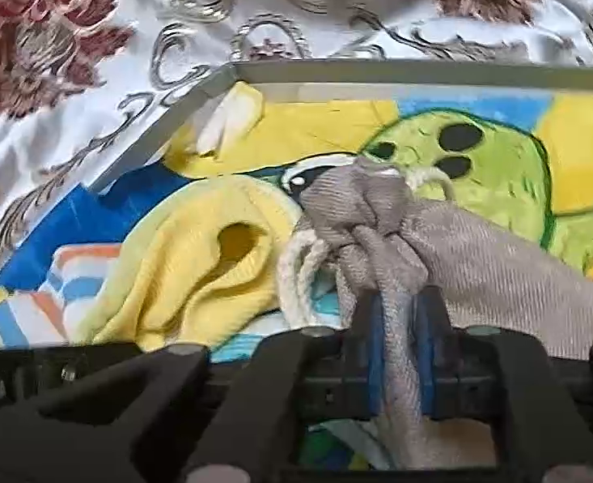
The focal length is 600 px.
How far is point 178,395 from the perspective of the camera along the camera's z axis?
3.23 inches

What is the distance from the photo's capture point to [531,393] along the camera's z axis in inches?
3.02

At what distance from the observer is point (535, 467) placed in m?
0.058

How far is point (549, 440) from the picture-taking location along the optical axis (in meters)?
0.063

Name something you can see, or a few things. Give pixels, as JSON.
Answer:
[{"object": "grey drawstring pouch", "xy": [486, 273]}]
